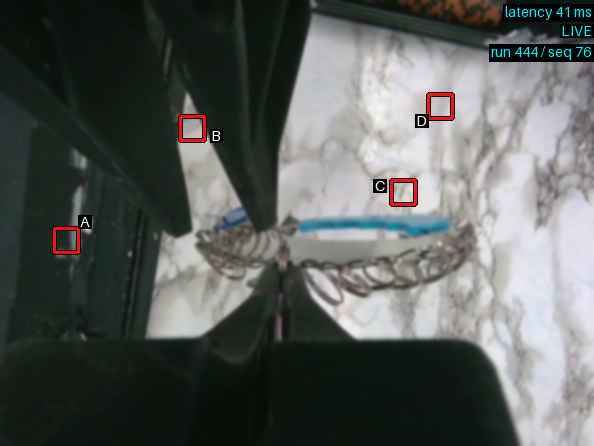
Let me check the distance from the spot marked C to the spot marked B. ~22.4 centimetres
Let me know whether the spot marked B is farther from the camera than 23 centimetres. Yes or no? yes
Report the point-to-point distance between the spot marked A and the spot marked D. ~41.2 centimetres
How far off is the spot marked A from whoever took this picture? ~38.6 centimetres
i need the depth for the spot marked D ~35.8 centimetres
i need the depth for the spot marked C ~36.9 centimetres
